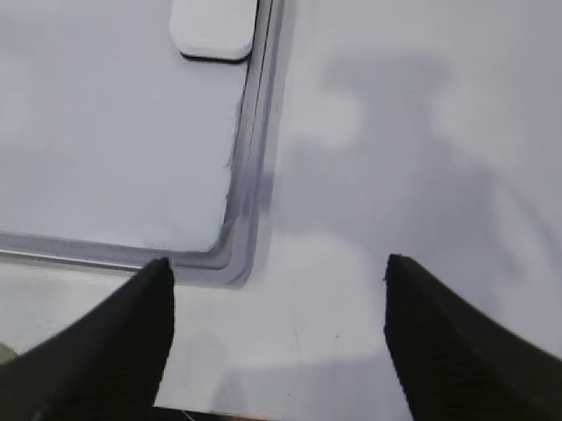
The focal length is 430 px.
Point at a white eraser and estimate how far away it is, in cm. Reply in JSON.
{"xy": [213, 30], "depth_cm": 32.1}
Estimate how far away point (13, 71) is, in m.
0.33
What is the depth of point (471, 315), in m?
0.09
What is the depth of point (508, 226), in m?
0.30
